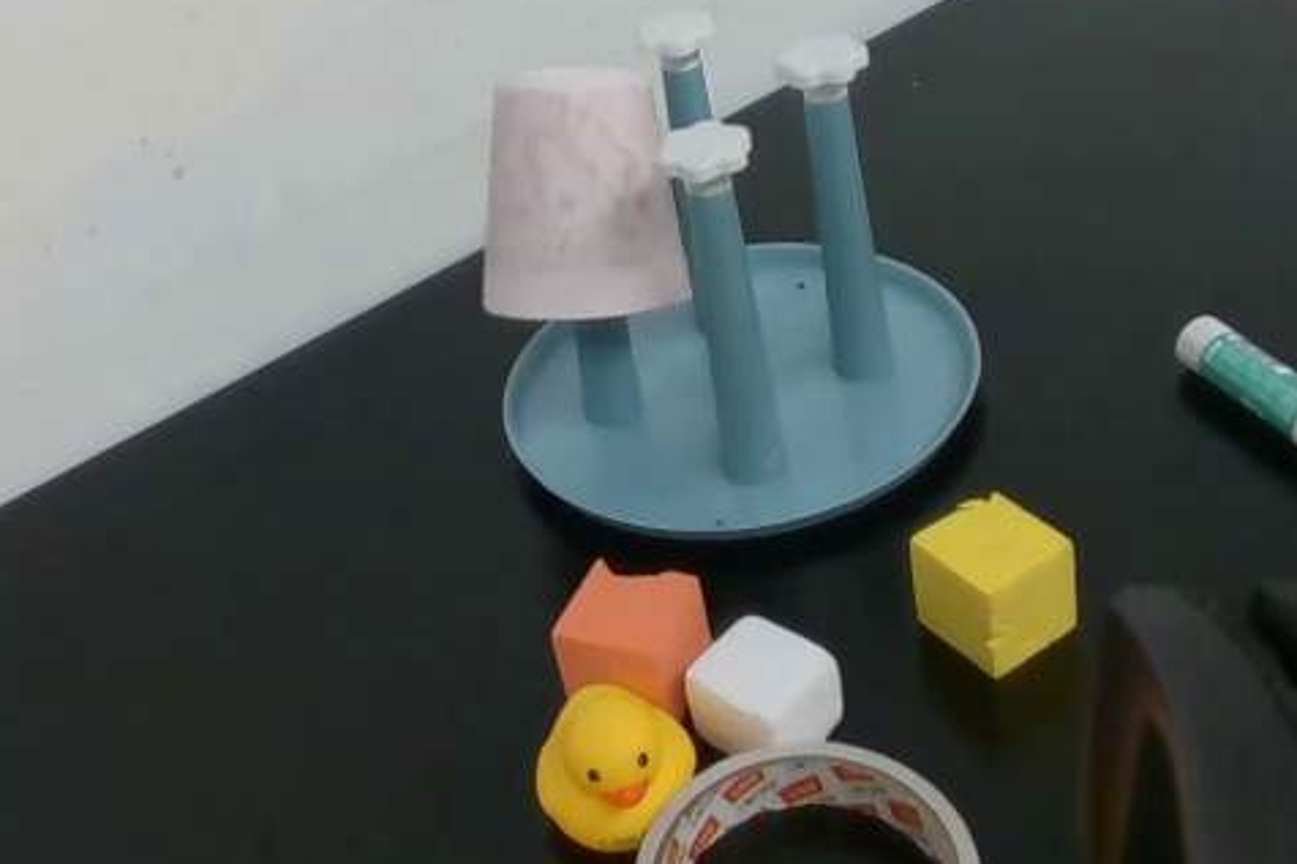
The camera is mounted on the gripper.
After rotating the image 360 degrees, does the yellow duck appear to the left of the tape roll? yes
Suppose the tape roll gets bumped leftward in the photo. Does that move it toward the centre? yes
